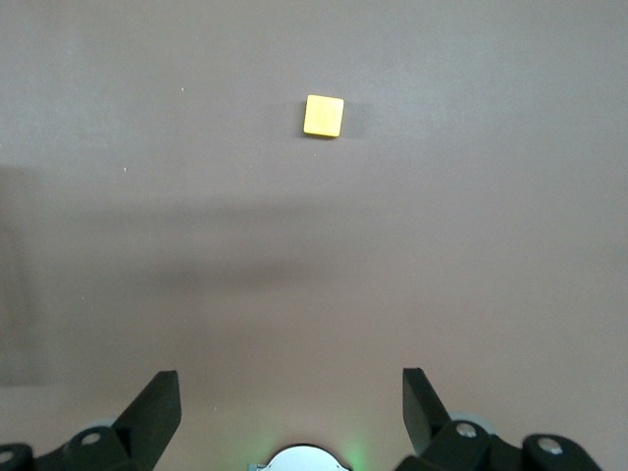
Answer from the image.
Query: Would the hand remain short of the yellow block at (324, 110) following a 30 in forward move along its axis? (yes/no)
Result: No.
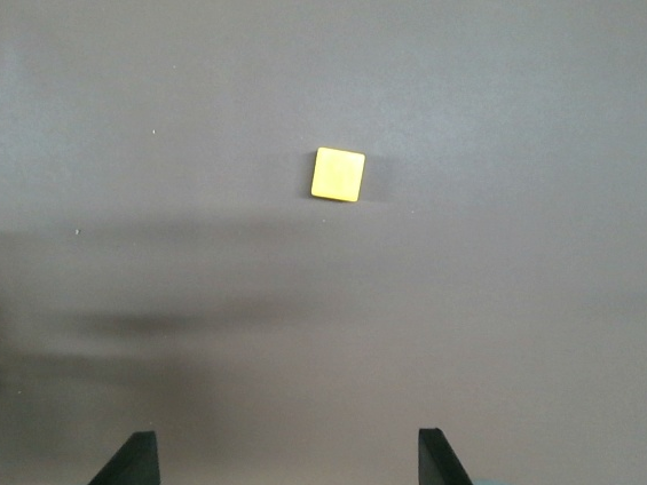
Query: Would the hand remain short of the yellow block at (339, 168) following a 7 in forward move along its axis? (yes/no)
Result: Yes.
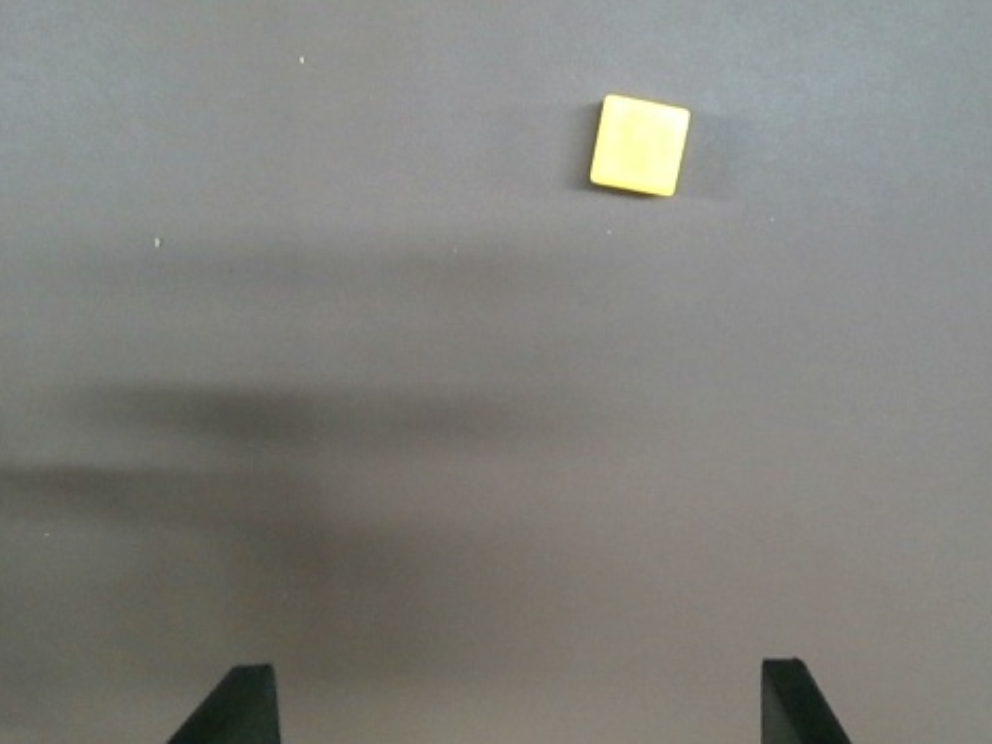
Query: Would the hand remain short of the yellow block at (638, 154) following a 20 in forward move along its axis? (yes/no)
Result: No.
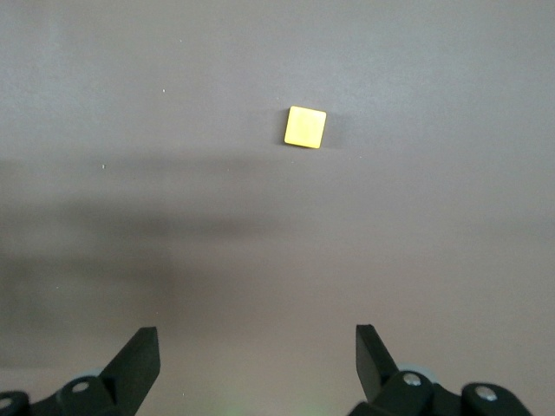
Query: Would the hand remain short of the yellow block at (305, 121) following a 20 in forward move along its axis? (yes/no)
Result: No.
